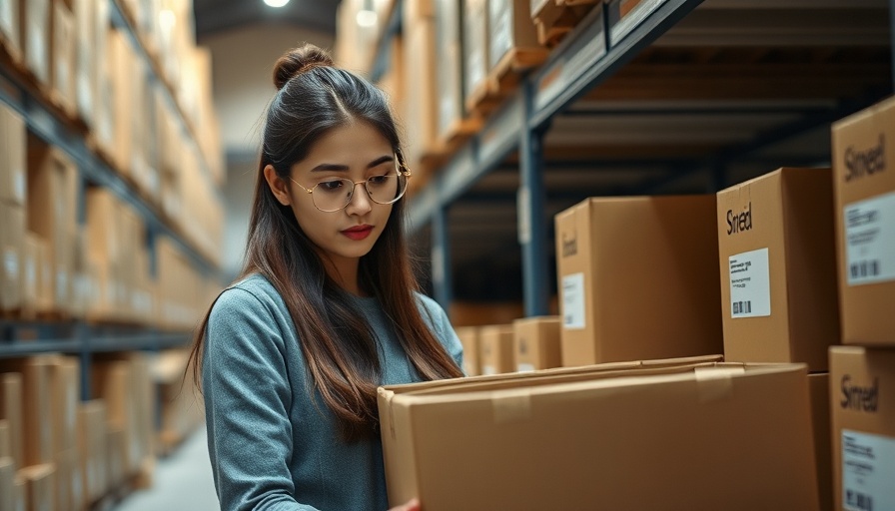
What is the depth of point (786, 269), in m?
1.544
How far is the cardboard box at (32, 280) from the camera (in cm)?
351.8
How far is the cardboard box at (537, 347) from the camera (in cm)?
274.4
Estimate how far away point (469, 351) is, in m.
3.887
